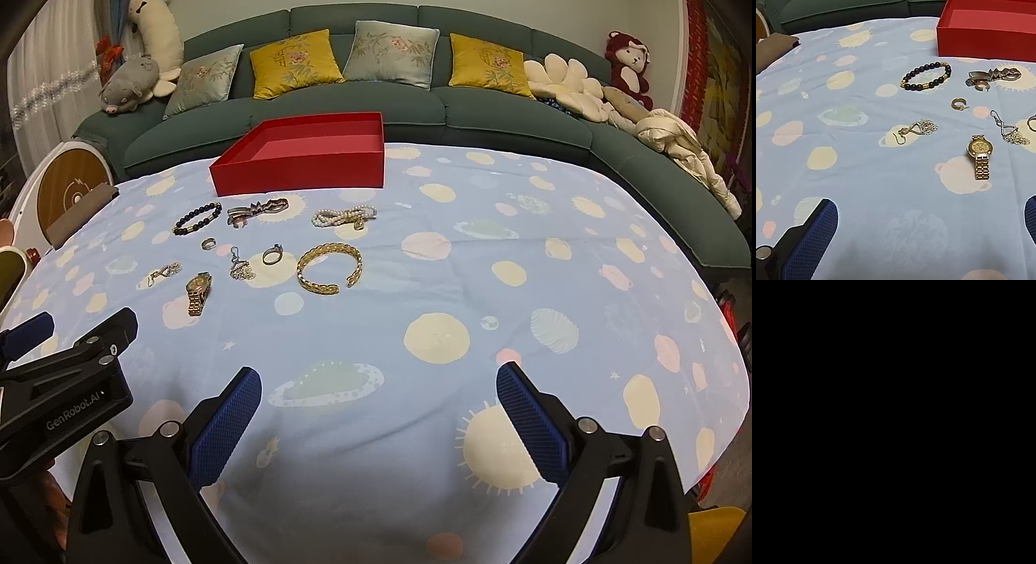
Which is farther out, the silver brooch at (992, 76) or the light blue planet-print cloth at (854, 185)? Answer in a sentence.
The silver brooch is the more distant one.
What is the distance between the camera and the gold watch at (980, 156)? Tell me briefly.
203mm.
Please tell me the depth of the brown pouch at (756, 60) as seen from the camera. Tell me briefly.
Estimated at 473mm.
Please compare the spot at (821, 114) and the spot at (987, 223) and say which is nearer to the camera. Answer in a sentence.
The closer one is the spot at (987, 223).
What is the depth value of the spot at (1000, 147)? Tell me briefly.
Close to 218mm.
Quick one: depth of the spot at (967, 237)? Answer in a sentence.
The camera is 169mm from the spot at (967, 237).
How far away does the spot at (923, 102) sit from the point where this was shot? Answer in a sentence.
It's 284mm away.
